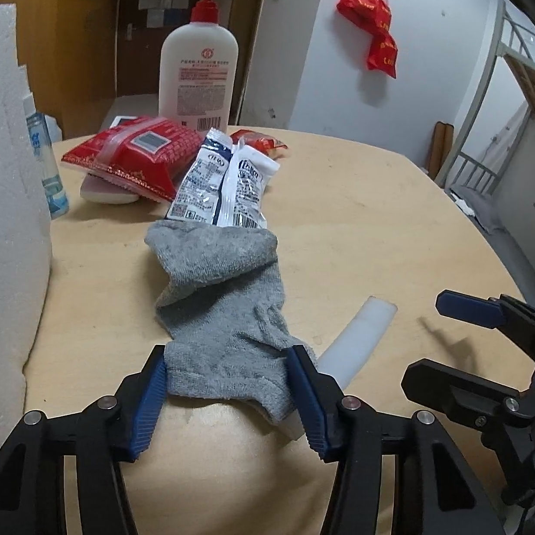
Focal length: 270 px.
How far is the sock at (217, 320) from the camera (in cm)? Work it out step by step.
Physical size: about 6.3 cm
Opposite edges: (165, 329), (282, 311)
Size in the image = sqrt((282 - 165)^2 + (329 - 311)^2) = 118 px
Depth = focal length * physical size / size in the image = 270 * 6.3 / 118 = 14.4 cm
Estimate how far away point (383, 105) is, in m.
1.24
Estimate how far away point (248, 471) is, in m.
0.10
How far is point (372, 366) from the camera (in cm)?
13.8
